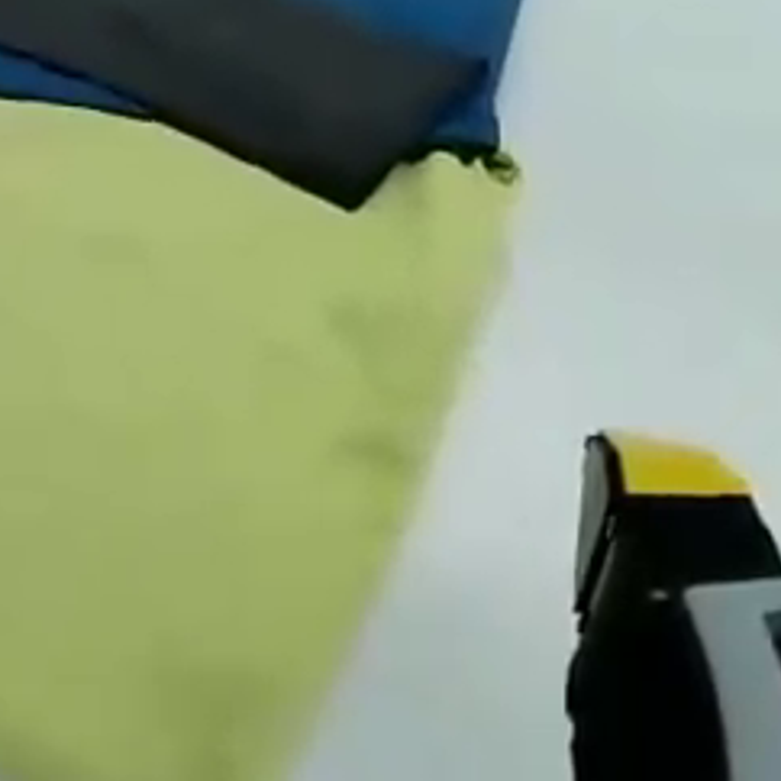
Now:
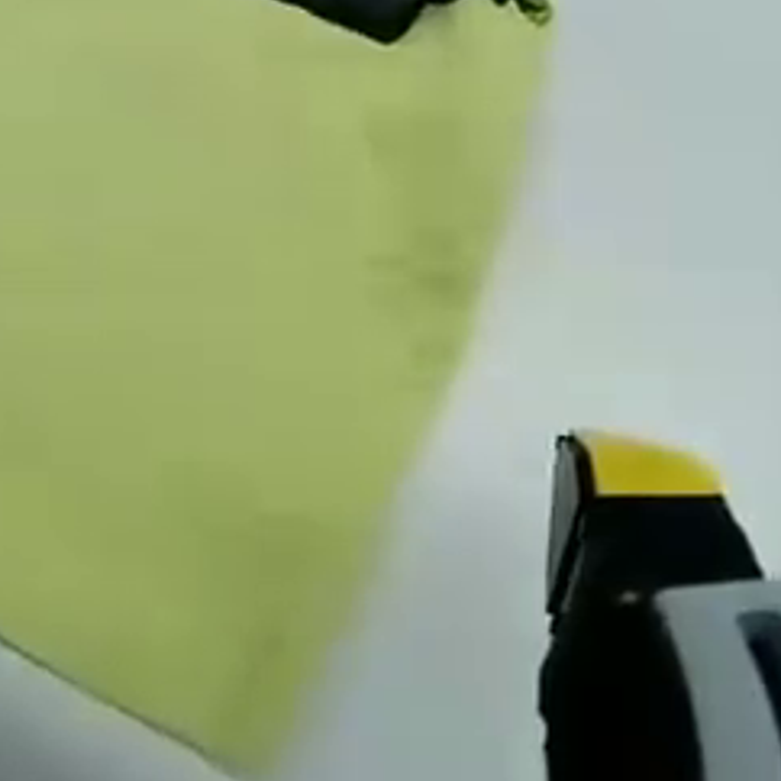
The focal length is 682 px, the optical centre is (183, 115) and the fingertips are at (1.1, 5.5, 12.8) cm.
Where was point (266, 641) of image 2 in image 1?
[217, 769]
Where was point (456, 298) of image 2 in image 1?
[412, 478]
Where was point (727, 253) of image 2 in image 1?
[691, 409]
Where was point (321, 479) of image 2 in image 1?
[274, 637]
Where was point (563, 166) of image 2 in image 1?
[523, 335]
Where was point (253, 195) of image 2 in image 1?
[215, 369]
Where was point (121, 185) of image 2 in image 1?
[89, 354]
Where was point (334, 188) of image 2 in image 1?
[293, 365]
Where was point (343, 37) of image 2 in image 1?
[309, 203]
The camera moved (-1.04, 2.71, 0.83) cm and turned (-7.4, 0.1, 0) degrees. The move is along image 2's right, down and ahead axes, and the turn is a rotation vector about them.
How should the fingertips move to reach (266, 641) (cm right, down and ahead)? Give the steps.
In image 1: (217, 769)
Lens distortion: too large to triangulate
Depth by eye: about 11.1 cm
Right of the camera: about 1.7 cm
Down from the camera: about 11.0 cm
Offset = (right, down, depth) - fingertips = (1.7, 11.0, 11.1) - (1.1, 5.5, 12.8) = (0.6, 5.5, -1.7) cm
Would the fingertips close on that exact spot? no
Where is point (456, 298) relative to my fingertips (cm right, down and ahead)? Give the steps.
In image 1: (412, 478)
Lens distortion: too large to triangulate
Depth by eye: about 15.6 cm
Right of the camera: about 6.8 cm
Down from the camera: about 4.6 cm
Offset = (right, down, depth) - fingertips = (6.8, 4.6, 15.6) - (1.1, 5.5, 12.8) = (5.7, -0.9, 2.8) cm
Would the fingertips close on that exact spot? no
